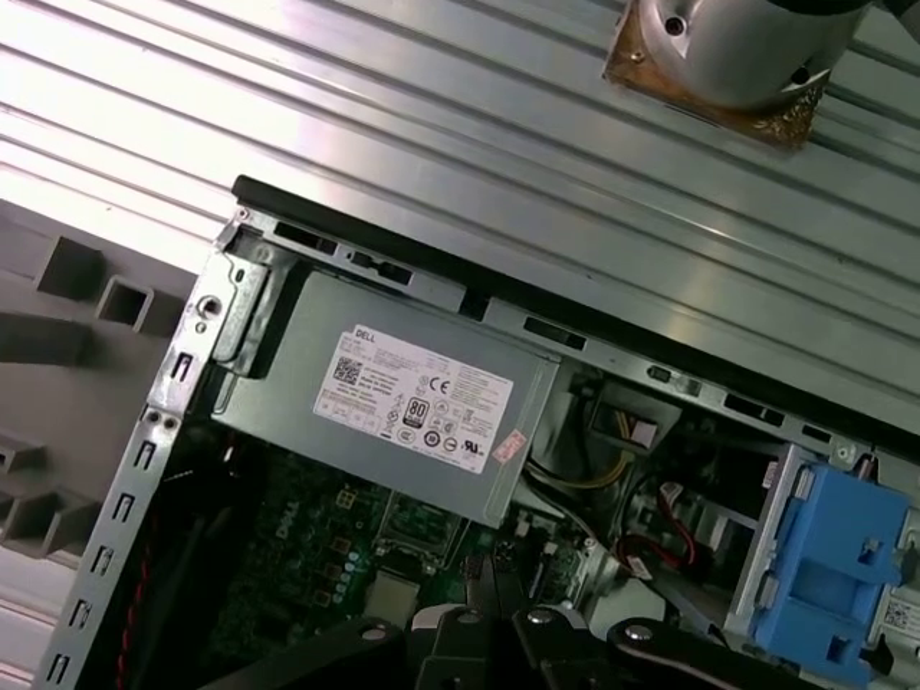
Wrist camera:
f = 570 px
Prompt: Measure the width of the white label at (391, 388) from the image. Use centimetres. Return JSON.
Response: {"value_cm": 4.2}

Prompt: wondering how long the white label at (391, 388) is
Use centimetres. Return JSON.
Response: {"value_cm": 7.8}

